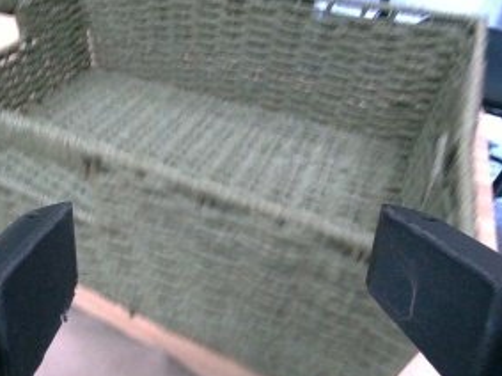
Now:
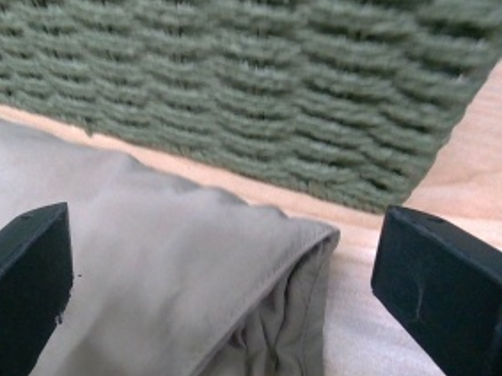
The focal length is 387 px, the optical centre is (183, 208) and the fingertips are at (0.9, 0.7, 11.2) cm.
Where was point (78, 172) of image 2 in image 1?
[127, 365]
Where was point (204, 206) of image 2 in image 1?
out of view
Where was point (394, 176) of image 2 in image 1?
out of view
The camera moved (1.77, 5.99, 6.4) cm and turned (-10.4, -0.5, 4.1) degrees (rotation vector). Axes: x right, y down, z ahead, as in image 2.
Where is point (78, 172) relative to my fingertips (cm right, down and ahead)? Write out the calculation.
In image 1: (127, 365)
Lens distortion: small
Corrected for the turn = (127, 365) rotated by (10.4, 0.5, -4.1) degrees = (142, 291)
Parallax in y = 291 − 172 = 119 px
Pixels from centre = 291 − 208 = 83 px
Depth = (focal length × move down − pixels from centre × move ahead) ÷ parallax = (387 × 5.99 − 83 × 6.4) ÷ 119 = (2318.13 − 531.2) ÷ 119 = 1786.93 ÷ 119 = 15.0 cm
Right of the camera = (x − centre x) × depth ÷ focal length = (78 − 183) × 15.0 ÷ 387 = -4.1 cm
Down from the camera = (y − centre y) × depth ÷ focal length = (172 − 208) × 15.0 ÷ 387 = -1.4 cm
From the fingertips = (right, down, depth) − fingertips = (-4.1, -1.4, 15.0) − (0.9, 0.7, 11.2) = (-5.0, -2.1, 3.8) cm
Is that point where the fingertips would close? no
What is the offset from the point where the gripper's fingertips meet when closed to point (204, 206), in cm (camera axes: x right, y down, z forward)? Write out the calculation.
In image 1: out of view, so can't triangulate
Depth by eye ≈ 11.8 cm
Right of the camera = (x − centre x) × depth ÷ focal length = (204 − 183) × 11.8 ÷ 387 = 0.6 cm
Down from the camera = (y − centre y) × depth ÷ focal length = (206 − 208) × 11.8 ÷ 387 = -0.1 cm
From the fingertips = (right, down, depth) − fingertips = (0.6, -0.1, 11.8) − (0.9, 0.7, 11.2) = (-0.3, -0.8, 0.6) cm
Is that point where the fingertips would close? maybe
